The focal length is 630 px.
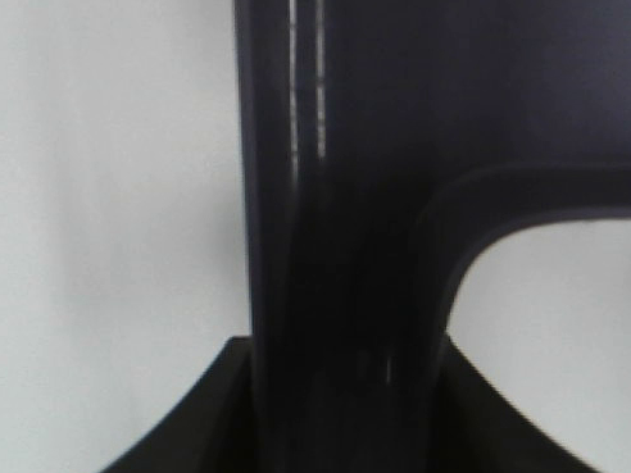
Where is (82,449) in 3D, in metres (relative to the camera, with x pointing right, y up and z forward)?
(-0.055, -0.051, 0.155)

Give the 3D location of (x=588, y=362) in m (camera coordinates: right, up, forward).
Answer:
(0.068, -0.031, 0.157)

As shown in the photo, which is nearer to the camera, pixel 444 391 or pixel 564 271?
pixel 444 391

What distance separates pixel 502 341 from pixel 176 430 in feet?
0.307

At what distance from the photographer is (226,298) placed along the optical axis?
0.486 ft

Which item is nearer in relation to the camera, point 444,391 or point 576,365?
point 444,391

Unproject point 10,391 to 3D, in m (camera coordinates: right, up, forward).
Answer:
(-0.070, -0.035, 0.150)

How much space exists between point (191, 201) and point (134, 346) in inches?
1.47

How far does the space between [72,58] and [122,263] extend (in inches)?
1.76

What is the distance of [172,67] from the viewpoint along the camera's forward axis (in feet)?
0.428

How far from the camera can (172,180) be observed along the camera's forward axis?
138 millimetres

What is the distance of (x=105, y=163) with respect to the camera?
136 mm

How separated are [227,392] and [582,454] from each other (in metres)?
0.112

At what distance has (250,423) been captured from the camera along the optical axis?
10.5cm

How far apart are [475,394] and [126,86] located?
0.091m

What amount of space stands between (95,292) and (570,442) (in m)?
0.123

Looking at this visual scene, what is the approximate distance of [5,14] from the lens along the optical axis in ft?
0.415

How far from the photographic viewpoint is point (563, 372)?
158 millimetres

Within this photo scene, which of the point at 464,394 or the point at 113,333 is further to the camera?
the point at 113,333

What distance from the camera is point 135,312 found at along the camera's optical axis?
147 mm

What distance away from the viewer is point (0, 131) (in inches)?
5.23
